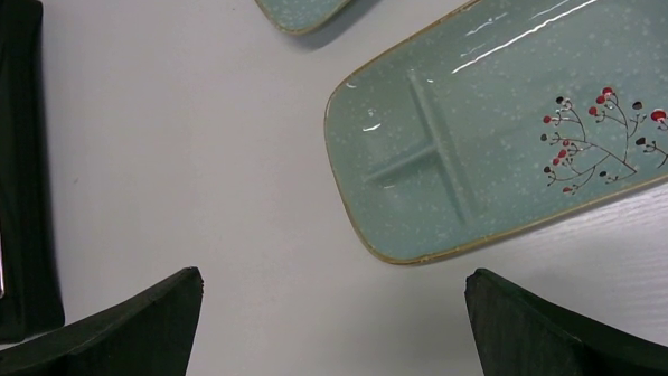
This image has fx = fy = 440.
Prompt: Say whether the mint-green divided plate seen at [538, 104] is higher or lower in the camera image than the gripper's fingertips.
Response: higher

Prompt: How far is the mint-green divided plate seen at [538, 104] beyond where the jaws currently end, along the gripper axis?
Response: approx. 5.2 inches

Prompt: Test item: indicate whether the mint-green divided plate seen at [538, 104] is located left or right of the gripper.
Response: right

